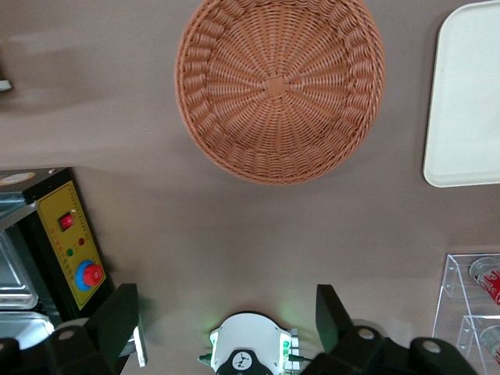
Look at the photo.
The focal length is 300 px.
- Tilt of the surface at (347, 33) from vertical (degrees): 29
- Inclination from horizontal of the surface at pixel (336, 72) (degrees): 6
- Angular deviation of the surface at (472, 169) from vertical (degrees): 90
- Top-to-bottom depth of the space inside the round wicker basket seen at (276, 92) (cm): 4.7
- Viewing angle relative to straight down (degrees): 24
